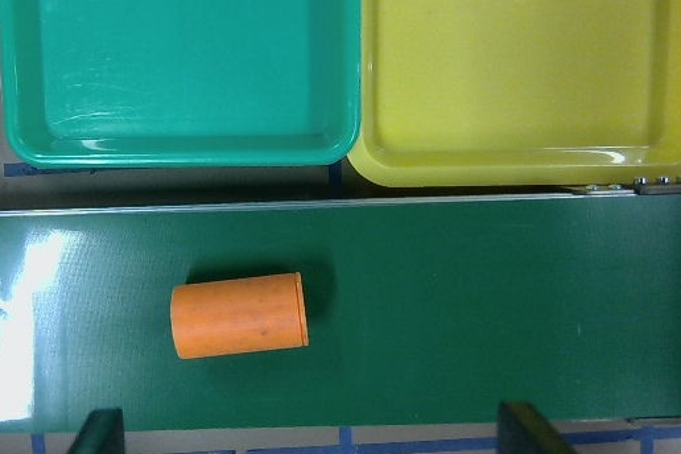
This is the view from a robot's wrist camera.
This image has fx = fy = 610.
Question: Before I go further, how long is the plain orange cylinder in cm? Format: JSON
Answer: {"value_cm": 8.1}

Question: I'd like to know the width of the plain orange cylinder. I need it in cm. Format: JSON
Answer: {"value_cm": 4.5}

